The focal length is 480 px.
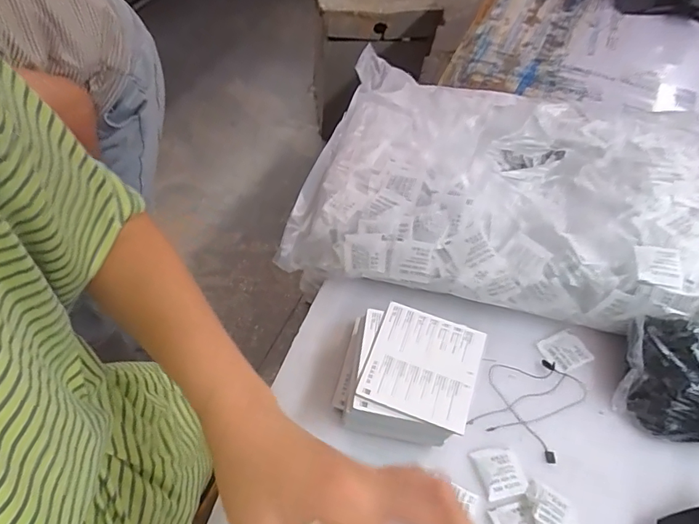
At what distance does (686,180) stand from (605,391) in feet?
0.836

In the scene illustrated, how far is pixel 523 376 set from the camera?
1.573 feet

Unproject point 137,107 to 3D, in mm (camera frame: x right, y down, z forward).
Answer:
(-318, -230, 707)

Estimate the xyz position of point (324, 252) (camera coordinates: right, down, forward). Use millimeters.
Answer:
(-28, -10, 516)

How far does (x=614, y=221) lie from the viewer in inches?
19.84

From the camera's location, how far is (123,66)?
675 millimetres

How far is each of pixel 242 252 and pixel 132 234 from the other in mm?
1257

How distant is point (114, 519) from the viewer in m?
0.282

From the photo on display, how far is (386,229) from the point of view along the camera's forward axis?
0.494 meters

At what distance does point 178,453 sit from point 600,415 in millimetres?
387

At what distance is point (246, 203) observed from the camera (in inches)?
68.23

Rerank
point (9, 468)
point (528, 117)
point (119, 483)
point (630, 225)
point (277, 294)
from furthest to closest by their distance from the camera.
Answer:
1. point (277, 294)
2. point (528, 117)
3. point (630, 225)
4. point (119, 483)
5. point (9, 468)

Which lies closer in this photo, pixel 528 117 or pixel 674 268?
pixel 674 268

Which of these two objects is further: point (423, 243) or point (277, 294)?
point (277, 294)

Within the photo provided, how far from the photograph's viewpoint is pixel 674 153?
0.587m

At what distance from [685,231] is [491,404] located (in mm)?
260

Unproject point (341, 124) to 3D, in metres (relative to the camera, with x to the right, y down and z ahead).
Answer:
(-0.012, -0.176, 0.630)

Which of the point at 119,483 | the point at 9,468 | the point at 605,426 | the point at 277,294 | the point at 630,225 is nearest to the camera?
the point at 9,468

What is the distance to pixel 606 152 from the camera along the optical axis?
0.589 m

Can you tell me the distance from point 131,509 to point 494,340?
0.364m

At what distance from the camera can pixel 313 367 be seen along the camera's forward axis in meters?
0.466

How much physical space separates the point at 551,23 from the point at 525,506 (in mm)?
914

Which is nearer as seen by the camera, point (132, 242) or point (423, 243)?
point (132, 242)
